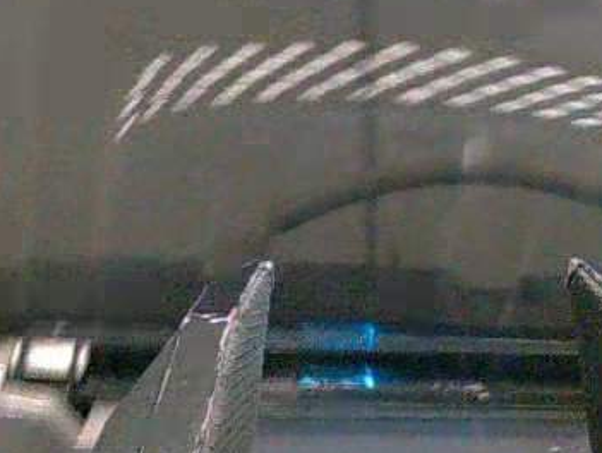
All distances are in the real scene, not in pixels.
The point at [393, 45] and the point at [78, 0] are 13.9 cm apart.
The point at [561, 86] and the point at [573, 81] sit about 0.6 cm from each other.
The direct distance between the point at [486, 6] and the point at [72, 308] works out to 24.0 cm.
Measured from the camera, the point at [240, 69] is 31.2 cm away.
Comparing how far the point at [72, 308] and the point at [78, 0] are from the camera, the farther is the point at [72, 308].
